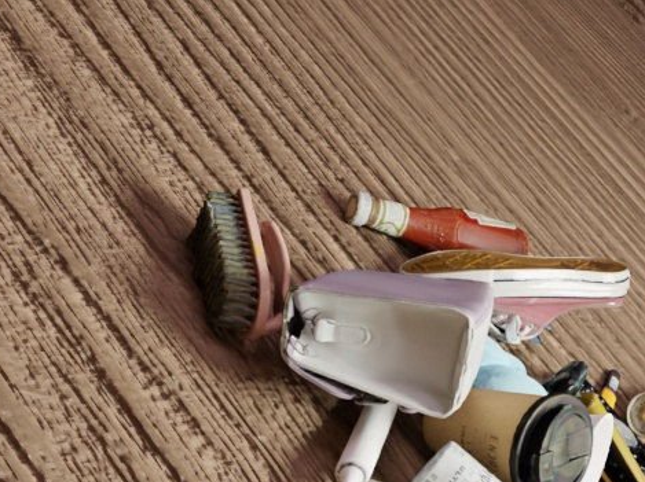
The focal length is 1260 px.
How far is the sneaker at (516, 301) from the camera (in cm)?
127.5
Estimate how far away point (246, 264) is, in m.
0.983
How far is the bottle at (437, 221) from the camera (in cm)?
132.6
